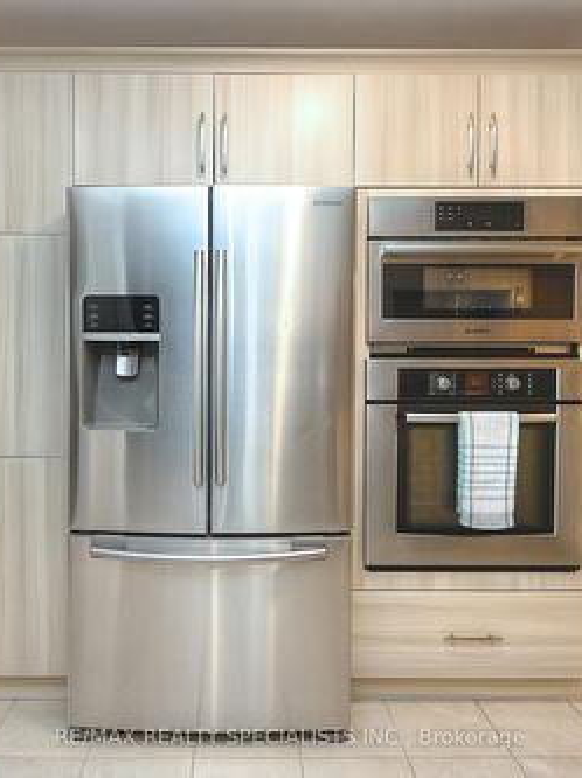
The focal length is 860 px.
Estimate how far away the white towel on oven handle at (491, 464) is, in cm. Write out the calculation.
Endpoints: (488, 410), (486, 531)
True size ≈ 39.3 cm
Apparent size = √((488 − 486)² + (531 − 410)²) = 121 px
Depth = focal length × true size ÷ apparent size = 860 × 39.3 ÷ 121 = 279.3 cm
